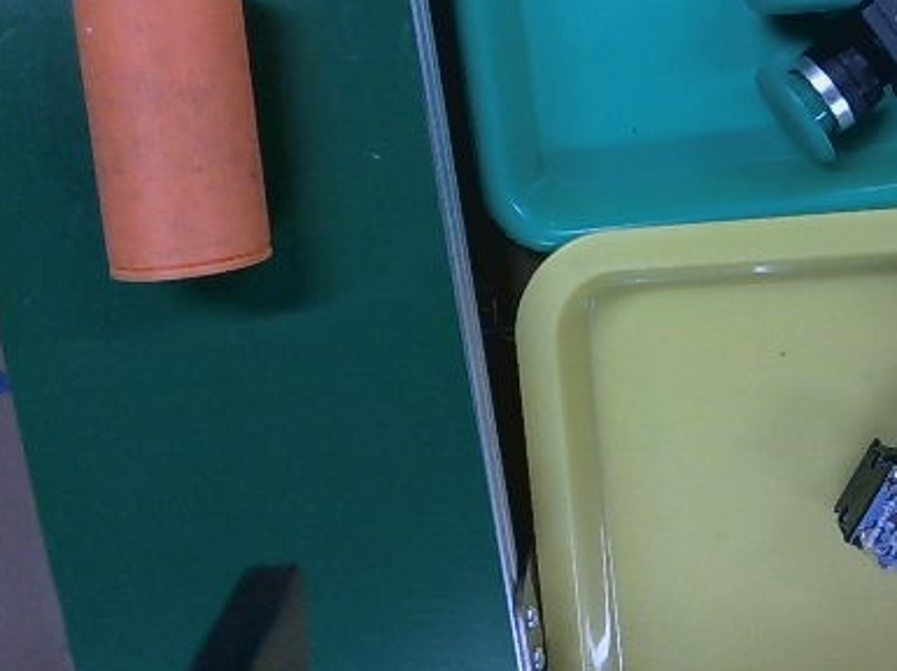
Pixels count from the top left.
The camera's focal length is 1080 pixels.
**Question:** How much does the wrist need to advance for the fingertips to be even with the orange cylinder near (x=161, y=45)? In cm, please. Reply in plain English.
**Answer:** In the pointing direction, the distance still to close between the jaws and the orange cylinder near (x=161, y=45) is 14.4 cm.

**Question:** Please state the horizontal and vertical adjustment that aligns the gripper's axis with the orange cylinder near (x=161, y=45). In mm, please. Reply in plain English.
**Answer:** The sideways and vertical offset from the gripper's axis to the orange cylinder near (x=161, y=45) is 117 mm left and 83 mm up.

